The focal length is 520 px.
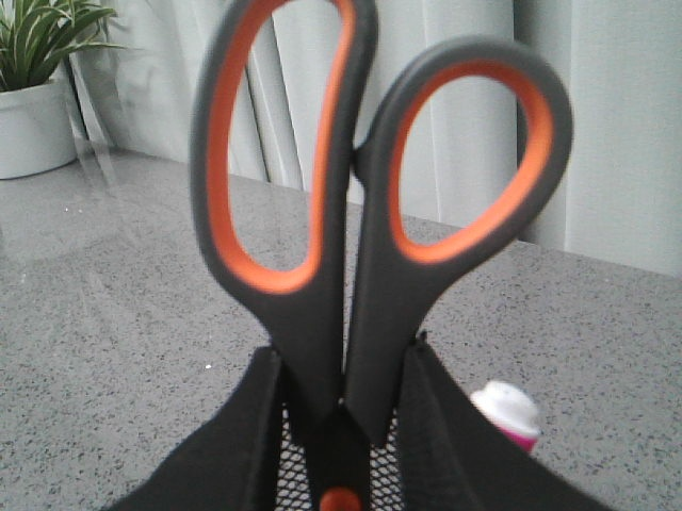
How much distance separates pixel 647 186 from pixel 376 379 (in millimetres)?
325

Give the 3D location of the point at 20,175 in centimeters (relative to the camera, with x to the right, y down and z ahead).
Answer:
(-52.1, -11.1, 84.6)

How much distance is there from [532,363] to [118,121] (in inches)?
33.64

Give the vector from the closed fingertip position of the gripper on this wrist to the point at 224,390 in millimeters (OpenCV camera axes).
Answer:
(-71, 53, 189)

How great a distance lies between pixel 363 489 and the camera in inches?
4.45

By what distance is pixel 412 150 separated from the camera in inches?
19.43

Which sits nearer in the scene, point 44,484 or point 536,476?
point 536,476

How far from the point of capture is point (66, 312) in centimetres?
41.5

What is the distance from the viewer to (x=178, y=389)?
1.022 ft

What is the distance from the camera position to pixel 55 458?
10.71 inches

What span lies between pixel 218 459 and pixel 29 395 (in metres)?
0.31

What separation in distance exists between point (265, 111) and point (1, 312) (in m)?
0.34

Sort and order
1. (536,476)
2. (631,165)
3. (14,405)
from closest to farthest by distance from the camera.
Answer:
(536,476) → (14,405) → (631,165)

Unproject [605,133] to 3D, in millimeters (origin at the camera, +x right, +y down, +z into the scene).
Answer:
(176, -75, 356)

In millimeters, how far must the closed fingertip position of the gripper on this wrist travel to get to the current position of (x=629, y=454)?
181

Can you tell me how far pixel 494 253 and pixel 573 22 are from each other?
0.31 metres

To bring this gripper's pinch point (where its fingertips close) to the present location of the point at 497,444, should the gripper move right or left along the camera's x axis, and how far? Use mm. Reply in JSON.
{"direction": "right", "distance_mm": 21}

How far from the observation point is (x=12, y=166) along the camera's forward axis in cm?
83.6

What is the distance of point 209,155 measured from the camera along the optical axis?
98 mm

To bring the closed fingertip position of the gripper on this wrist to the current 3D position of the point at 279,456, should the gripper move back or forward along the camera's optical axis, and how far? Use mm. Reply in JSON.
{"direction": "back", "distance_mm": 22}

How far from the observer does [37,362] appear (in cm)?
35.6

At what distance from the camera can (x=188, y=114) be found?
75.3cm

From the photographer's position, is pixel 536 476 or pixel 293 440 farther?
pixel 293 440

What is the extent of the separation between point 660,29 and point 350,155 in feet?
1.01

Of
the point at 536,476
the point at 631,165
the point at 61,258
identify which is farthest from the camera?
the point at 61,258

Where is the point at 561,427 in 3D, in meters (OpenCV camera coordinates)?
(0.103, 0.088, 0.251)

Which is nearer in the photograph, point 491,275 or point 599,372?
point 599,372
